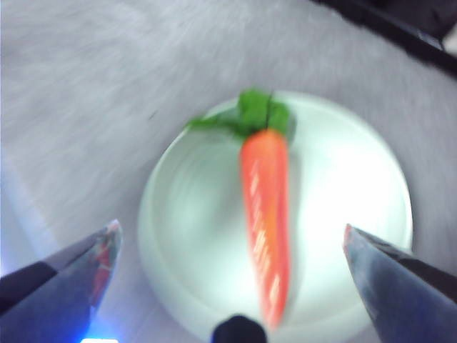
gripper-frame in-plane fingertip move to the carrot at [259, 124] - 0.021 meters to the right; 0.012 meters up
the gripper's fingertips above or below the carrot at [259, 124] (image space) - below
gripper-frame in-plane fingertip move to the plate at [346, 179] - 0.092 meters to the right; 0.029 meters down
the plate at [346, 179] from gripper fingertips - 0.159 meters
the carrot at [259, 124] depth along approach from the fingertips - 0.143 meters
